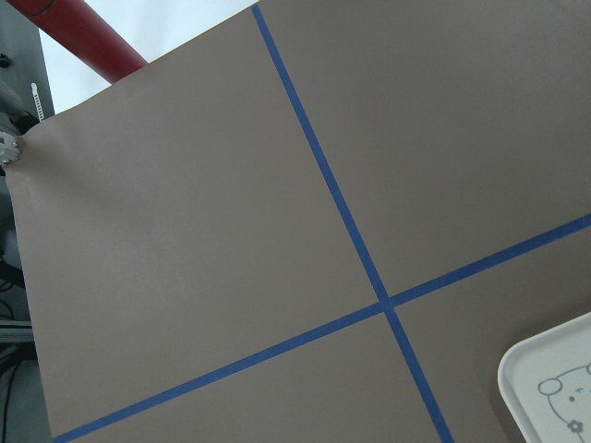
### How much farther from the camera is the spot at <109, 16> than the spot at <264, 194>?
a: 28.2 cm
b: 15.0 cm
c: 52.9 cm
a

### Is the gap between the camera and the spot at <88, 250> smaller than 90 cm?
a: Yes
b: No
a

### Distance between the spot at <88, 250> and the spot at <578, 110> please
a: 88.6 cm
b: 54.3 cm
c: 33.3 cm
b

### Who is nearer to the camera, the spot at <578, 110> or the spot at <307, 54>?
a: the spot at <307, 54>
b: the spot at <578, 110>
b

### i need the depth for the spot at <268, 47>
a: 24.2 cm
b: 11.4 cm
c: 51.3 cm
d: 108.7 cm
c

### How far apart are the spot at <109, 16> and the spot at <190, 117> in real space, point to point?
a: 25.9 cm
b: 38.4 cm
b

